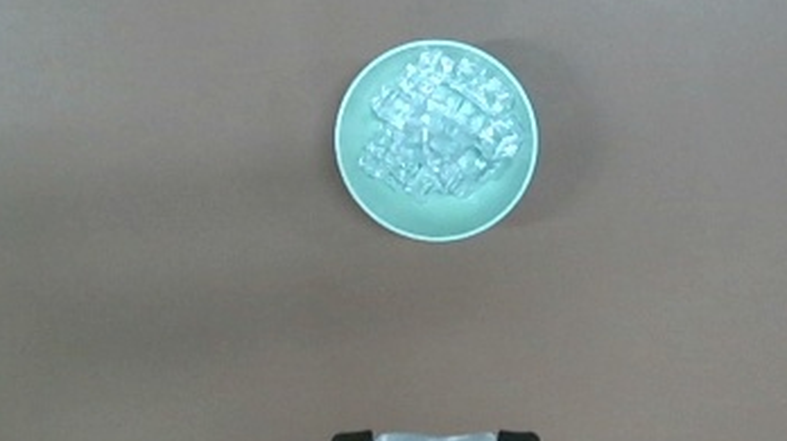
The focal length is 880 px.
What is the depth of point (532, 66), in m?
0.62
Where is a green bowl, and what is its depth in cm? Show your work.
Position in the image: (412, 215)
Edge pixels: (335, 141), (537, 141)
Size in the image = 537 - 335 = 202 px
Physical size ≈ 13.5 cm
Distance from the camera = focal length · physical size / size in the image = 880 · 13.5 / 202 = 58.8 cm
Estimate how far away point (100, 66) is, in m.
0.63
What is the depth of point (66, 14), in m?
0.63
